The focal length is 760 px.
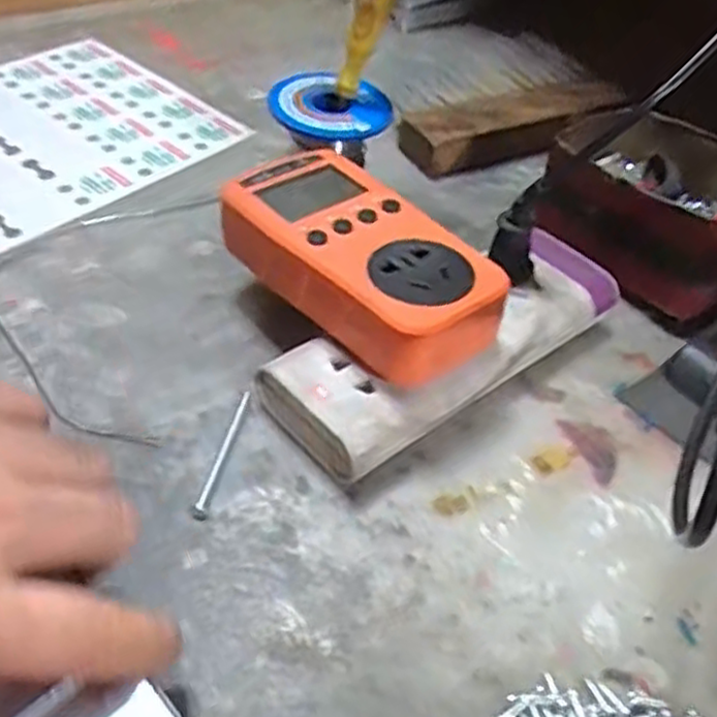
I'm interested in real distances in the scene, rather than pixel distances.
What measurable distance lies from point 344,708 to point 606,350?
21.8cm

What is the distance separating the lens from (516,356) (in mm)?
336

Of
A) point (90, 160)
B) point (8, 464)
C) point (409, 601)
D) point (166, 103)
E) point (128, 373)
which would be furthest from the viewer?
point (166, 103)

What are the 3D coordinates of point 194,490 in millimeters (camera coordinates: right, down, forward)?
(-63, 51, 295)

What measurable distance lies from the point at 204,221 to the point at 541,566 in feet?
0.81

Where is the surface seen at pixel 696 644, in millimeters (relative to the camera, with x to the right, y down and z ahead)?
(121, 102, 273)

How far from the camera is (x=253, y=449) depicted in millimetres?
313

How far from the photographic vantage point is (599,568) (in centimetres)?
29.1

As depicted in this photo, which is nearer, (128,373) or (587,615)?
(587,615)

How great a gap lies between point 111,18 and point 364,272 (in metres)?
0.40

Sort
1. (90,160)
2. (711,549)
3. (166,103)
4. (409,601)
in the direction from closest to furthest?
(409,601)
(711,549)
(90,160)
(166,103)

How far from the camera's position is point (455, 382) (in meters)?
0.31

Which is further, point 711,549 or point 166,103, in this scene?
point 166,103

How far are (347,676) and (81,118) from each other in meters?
0.38

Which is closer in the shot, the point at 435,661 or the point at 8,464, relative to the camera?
the point at 8,464

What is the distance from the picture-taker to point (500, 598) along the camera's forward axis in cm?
27.8

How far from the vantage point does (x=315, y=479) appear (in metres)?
0.31

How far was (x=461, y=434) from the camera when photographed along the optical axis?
0.33 m

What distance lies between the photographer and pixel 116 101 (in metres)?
0.49

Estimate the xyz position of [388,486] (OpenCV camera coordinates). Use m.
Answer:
(0.012, 0.052, 0.308)

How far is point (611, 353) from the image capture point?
378mm

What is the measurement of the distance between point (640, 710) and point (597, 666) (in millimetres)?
19

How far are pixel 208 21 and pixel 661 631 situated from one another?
54.6 cm
